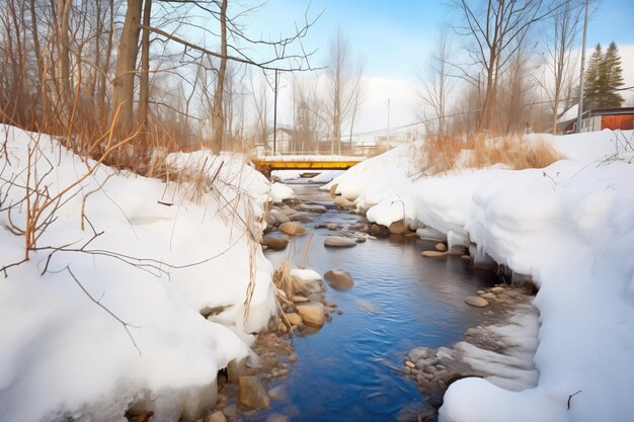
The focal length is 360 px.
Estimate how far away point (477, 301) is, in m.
3.899
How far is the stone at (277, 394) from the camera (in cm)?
234.0
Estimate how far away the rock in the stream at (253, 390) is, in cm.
222.9
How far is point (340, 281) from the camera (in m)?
4.547
